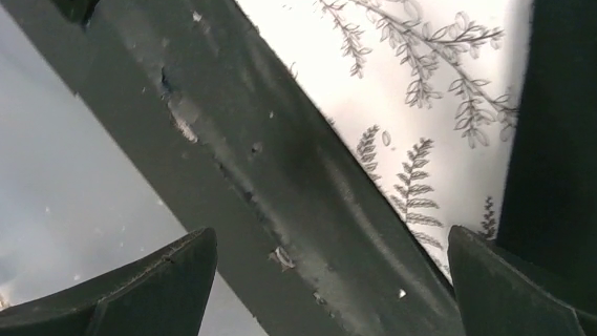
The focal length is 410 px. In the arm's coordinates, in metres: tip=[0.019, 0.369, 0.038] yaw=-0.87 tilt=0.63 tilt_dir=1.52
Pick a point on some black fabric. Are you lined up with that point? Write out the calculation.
Black fabric: pixel (585, 215)
Spot straight below the gripper: (361, 208)
Offset right in the image ≈ 0.076 m
Offset up in the image ≈ 0.021 m
Image right, in the arm's axes = (cos(yaw), sin(yaw)) = (cos(-0.87), sin(-0.87)) = (0.645, -0.764)
Image up, in the arm's axes = (-sin(yaw), cos(yaw)) = (0.764, 0.645)
Move = offset right × image right + offset up × image up = 0.076 × (0.645, -0.764) + 0.021 × (0.764, 0.645) = (0.065, -0.045) m
New position = tip + move = (0.019, 0.369) + (0.065, -0.045) = (0.084, 0.324) m
Distance to move = √(0.065² + (-0.045)²) = 0.079 m
Lined up (within 0.02 m)? 0.079 ≥ 0.02, so no
